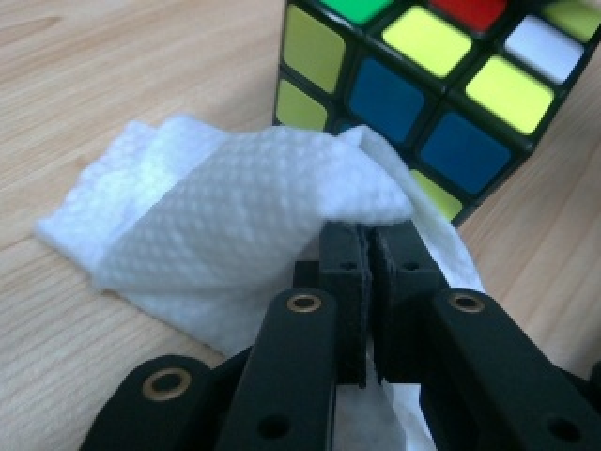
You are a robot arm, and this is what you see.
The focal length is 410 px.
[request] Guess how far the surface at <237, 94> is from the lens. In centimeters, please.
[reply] 13.9 cm
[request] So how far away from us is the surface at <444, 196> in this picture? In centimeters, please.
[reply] 8.9 cm
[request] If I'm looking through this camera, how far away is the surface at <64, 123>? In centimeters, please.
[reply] 12.5 cm
